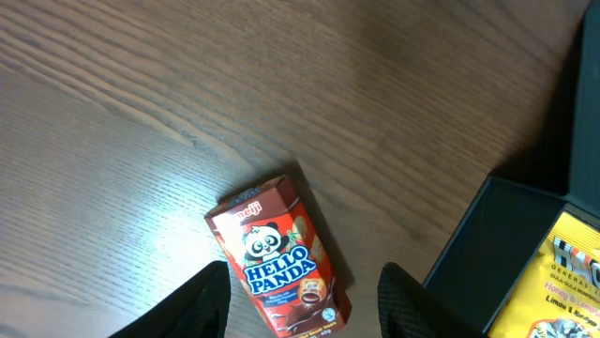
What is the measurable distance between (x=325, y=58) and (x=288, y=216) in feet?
0.450

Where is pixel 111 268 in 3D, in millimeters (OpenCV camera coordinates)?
(-180, 92, 284)

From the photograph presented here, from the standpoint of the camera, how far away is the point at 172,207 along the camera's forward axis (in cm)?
27.7

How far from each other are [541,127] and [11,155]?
0.478 meters

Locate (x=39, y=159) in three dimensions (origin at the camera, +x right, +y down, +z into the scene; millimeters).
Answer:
(-228, -9, 262)

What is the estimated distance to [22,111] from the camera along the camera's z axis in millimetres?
254

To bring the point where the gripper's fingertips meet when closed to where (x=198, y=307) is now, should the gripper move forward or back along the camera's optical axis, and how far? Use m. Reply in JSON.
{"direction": "back", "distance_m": 0.025}

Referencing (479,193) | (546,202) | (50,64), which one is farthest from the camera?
(479,193)

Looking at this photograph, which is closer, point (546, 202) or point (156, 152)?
point (546, 202)

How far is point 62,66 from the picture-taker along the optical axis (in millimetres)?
249

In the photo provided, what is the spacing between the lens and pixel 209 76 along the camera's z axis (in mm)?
258

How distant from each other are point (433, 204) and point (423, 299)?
0.244 metres

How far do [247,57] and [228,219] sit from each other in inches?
5.32

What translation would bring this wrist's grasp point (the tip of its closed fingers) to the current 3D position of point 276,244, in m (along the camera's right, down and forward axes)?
(-0.020, 0.026, 0.151)

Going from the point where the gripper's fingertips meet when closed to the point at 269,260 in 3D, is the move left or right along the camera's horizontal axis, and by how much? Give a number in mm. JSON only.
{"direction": "left", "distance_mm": 26}

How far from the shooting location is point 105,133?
261 mm

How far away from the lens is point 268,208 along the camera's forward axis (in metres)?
0.240

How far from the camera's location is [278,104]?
26.6 cm

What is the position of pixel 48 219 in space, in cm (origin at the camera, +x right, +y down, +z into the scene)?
(-22.9, 4.4, 27.2)

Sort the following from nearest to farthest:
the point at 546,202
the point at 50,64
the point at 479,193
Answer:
1. the point at 546,202
2. the point at 50,64
3. the point at 479,193

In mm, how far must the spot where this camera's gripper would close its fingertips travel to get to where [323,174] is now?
188

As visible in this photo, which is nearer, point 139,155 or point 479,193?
point 139,155

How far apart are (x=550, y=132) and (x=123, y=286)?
433 mm

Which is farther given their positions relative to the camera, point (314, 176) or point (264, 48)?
point (314, 176)

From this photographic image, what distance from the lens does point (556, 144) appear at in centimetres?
28.9

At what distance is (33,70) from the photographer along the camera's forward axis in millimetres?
249

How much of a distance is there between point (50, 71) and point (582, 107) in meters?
0.428
